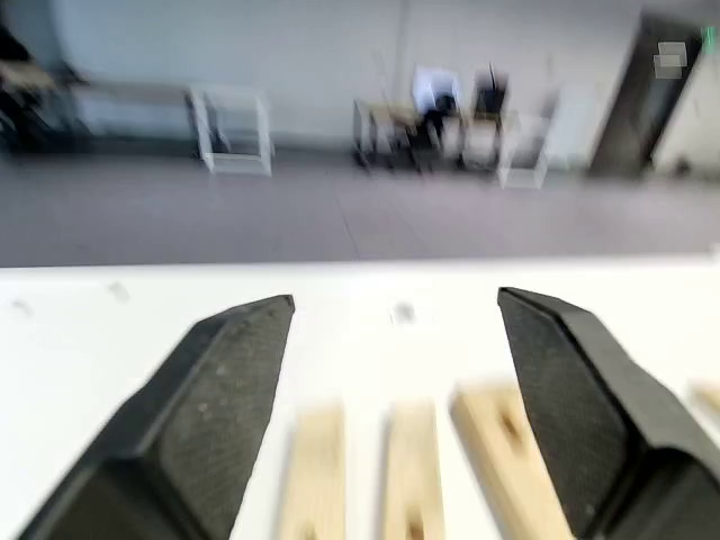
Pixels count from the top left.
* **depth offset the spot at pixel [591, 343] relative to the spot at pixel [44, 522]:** 1 inch
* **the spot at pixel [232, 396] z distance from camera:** 3 inches
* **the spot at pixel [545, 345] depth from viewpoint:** 3 inches
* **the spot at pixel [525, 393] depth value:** 3 inches
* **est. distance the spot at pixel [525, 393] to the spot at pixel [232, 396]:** 3 inches
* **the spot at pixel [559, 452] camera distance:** 3 inches
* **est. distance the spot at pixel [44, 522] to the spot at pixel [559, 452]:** 3 inches
